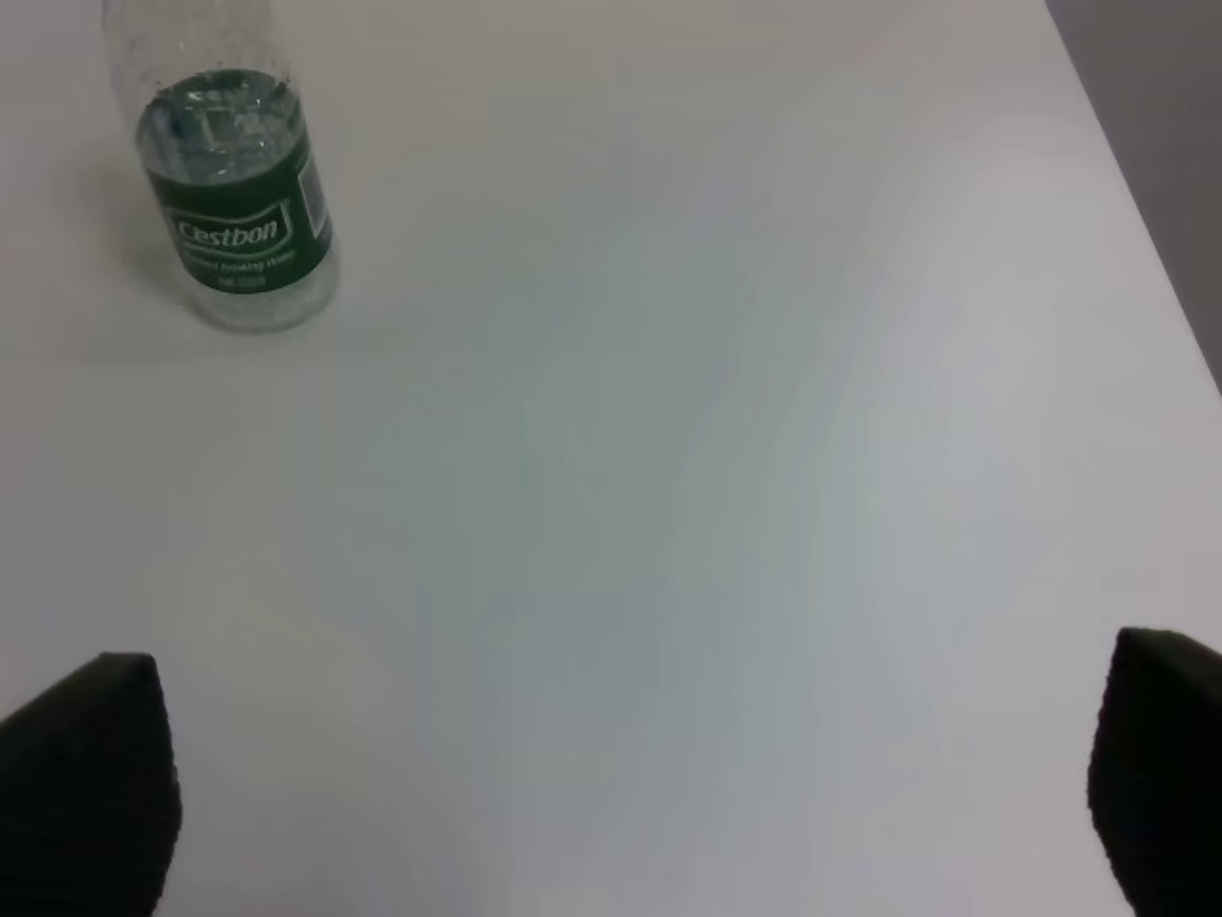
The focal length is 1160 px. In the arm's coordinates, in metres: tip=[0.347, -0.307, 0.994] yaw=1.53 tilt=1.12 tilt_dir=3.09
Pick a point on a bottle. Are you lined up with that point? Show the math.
Bottle: at (231, 182)
Going straight down, the gripper lands: below the picture
Error right in the picture ≈ -0.115 m
Error up in the picture ≈ 0.264 m
Picture right, in the arm's axes = (cos(yaw), sin(yaw)) = (cos(1.53), sin(1.53)) = (0.041, 0.999)
Picture up, in the arm's axes = (-sin(yaw), cos(yaw)) = (-0.999, 0.041)
Move = error right × picture right + error up × picture up = -0.115 × (0.041, 0.999) + 0.264 × (-0.999, 0.041) = (-0.268, -0.104) m
Target = tip + move = (0.347, -0.307) + (-0.268, -0.104) = (0.079, -0.411) m
Distance to move = √((-0.268)² + (-0.104)²) = 0.287 m
Lined up (within 0.02 m)? 0.287 ≥ 0.02, so no
